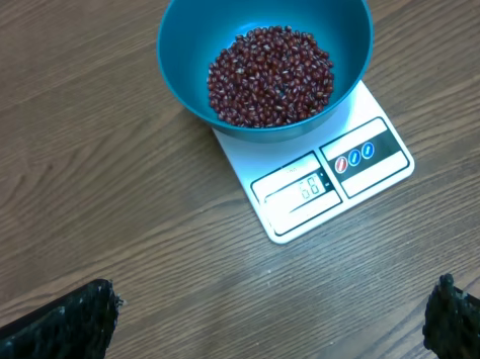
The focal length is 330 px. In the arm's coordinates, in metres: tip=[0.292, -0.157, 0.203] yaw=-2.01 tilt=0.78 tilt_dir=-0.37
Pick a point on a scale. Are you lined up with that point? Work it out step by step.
Scale: pixel (325, 182)
Going straight down, the gripper lands at: (290, 294)
Error right in the image ≈ 0.033 m
Error up in the image ≈ 0.098 m
Image right, in the arm's axes = (cos(yaw), sin(yaw)) = (cos(-2.01), sin(-2.01)) = (-0.425, -0.905)
Image up, in the arm's axes = (-sin(yaw), cos(yaw)) = (0.905, -0.425)
Move = error right × image right + error up × image up = 0.033 × (-0.425, -0.905) + 0.098 × (0.905, -0.425) = (0.075, -0.072) m
Goal = tip + move = (0.292, -0.157) + (0.075, -0.072) = (0.367, -0.229) m
Length of the move = √(0.075² + (-0.072)²) = 0.104 m
Lined up (within 0.02 m)? 0.104 ≥ 0.02, so no
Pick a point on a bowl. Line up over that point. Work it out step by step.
Bowl: pixel (184, 60)
Going straight down, the gripper lands at: (290, 294)
Error right in the image ≈ -0.089 m
Error up in the image ≈ 0.192 m
Image right, in the arm's axes = (cos(yaw), sin(yaw)) = (cos(-2.01), sin(-2.01)) = (-0.425, -0.905)
Image up, in the arm's axes = (-sin(yaw), cos(yaw)) = (0.905, -0.425)
Move = error right × image right + error up × image up = -0.089 × (-0.425, -0.905) + 0.192 × (0.905, -0.425) = (0.212, -0.001) m
Goal = tip + move = (0.292, -0.157) + (0.212, -0.001) = (0.504, -0.158) m
Length of the move = √(0.212² + (-0.001)²) = 0.212 m
Lined up already (within 0.02 m)? 0.212 ≥ 0.02, so no
